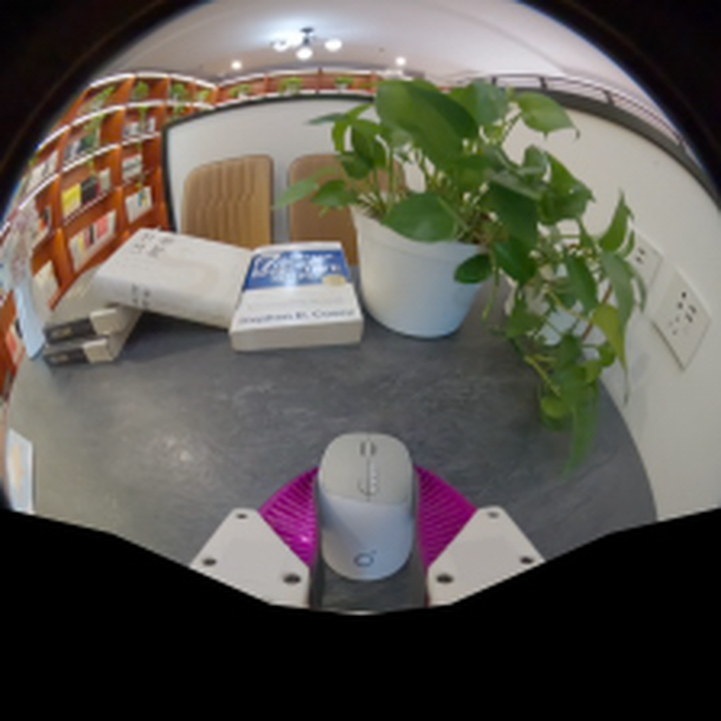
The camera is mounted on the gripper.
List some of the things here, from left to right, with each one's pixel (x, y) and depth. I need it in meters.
1. thick white book: [175, 275]; 0.272 m
2. brown chair: [230, 201]; 0.902 m
3. thick white book: [304, 294]; 0.312 m
4. brown chair: [307, 223]; 0.789 m

